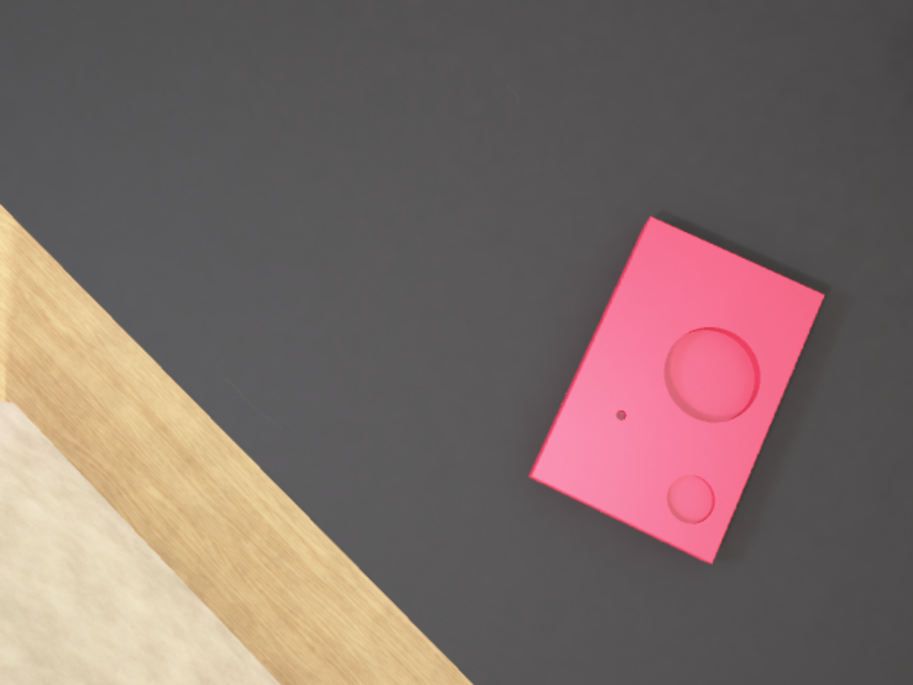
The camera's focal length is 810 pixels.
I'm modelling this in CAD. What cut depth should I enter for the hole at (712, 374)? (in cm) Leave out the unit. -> 0.7
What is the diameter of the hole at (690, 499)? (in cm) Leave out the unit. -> 2.0
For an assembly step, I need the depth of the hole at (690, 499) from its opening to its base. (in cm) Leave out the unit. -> 0.4
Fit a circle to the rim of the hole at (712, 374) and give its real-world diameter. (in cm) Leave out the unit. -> 4.2
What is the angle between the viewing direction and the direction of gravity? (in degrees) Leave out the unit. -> 10
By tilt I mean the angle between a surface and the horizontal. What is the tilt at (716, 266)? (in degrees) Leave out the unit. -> 0
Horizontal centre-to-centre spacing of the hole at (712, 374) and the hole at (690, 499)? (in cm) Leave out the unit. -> 5.4
